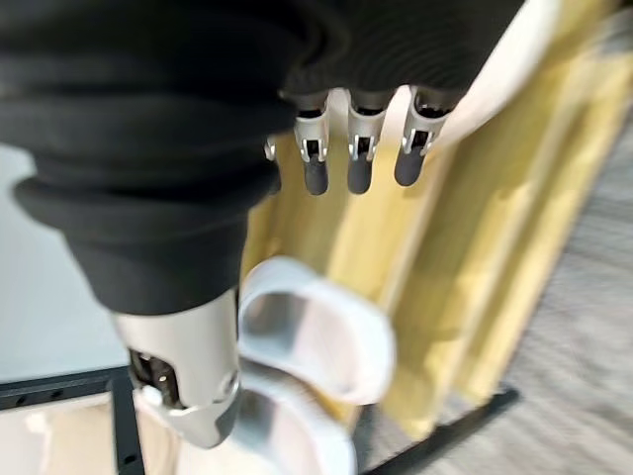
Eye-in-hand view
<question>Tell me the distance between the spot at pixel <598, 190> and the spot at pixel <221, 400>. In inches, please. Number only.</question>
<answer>26.2</answer>
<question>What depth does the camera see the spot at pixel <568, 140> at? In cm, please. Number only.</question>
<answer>44.8</answer>
